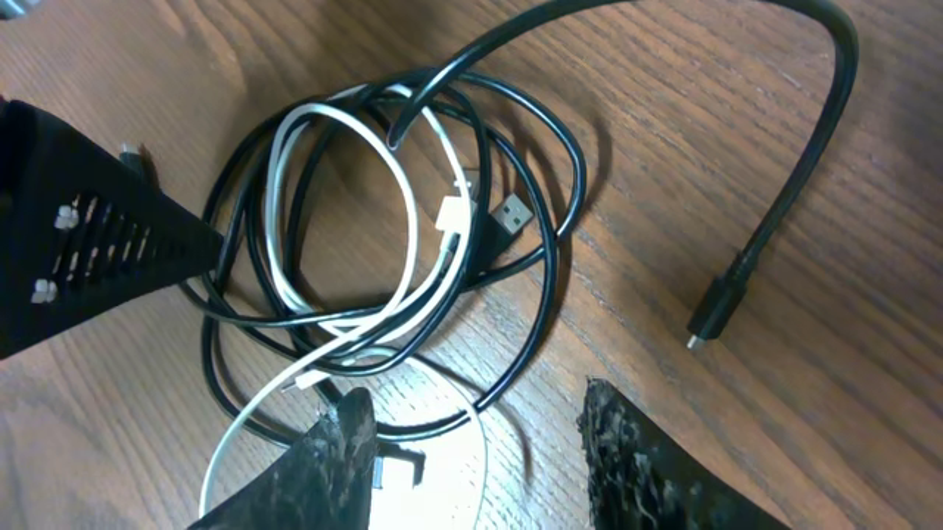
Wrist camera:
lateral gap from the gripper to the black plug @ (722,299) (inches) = 3.5 to the right
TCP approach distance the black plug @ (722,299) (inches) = 2.9
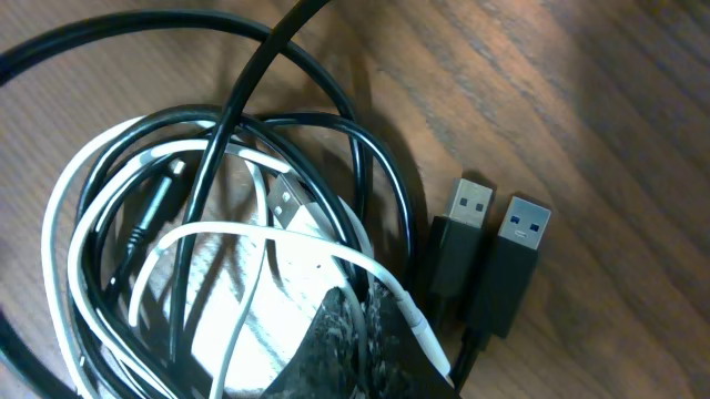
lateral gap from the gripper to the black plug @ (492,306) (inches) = 1.6 to the right
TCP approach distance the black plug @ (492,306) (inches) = 0.4
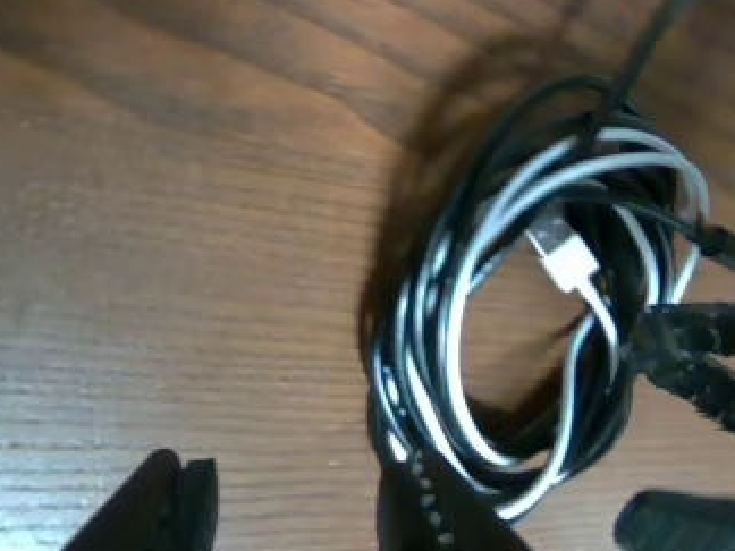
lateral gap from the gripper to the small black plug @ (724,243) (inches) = 5.3 to the right
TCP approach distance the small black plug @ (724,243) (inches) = 5.4
